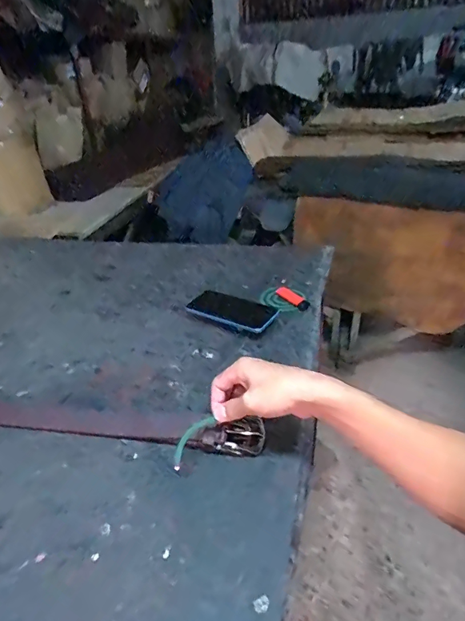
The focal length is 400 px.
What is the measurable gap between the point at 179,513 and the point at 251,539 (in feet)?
0.265

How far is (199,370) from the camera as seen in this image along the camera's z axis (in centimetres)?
63.3

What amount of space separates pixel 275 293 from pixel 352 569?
0.863m

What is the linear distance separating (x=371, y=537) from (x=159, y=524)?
1.011m

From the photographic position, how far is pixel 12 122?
1902mm

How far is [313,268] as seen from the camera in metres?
0.890

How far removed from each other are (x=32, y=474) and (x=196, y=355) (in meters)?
0.289

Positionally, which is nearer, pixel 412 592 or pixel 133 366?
pixel 133 366

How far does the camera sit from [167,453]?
49.5 centimetres

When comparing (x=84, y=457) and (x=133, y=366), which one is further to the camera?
(x=133, y=366)

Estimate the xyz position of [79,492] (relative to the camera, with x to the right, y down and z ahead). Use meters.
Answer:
(-0.175, 0.208, 0.457)

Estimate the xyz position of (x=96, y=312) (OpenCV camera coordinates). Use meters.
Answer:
(-0.275, 0.004, 0.807)

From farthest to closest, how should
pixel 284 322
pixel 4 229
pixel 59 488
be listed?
pixel 4 229, pixel 284 322, pixel 59 488

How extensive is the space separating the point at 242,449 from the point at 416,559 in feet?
3.226

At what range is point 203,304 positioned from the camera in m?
0.772

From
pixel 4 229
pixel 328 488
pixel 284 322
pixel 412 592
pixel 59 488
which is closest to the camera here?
pixel 59 488

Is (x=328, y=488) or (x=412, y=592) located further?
(x=328, y=488)

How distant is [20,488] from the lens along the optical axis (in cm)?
46.7

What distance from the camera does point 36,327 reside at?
768mm

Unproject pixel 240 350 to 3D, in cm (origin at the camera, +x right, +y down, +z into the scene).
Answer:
(1.4, 6.8, 67.3)

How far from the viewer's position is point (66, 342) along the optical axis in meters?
0.729

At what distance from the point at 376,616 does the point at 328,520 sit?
0.260m

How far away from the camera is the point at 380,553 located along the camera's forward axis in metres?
1.156
